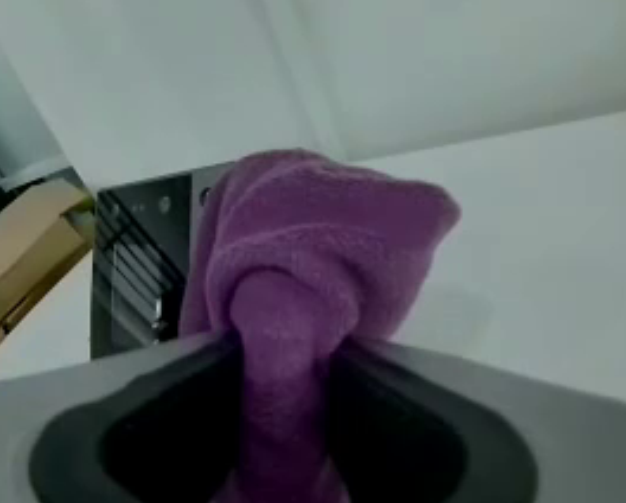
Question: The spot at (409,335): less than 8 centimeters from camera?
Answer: no

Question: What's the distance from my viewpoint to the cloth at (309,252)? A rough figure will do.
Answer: 10 centimeters

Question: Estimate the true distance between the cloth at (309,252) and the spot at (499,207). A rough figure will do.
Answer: 19 centimeters

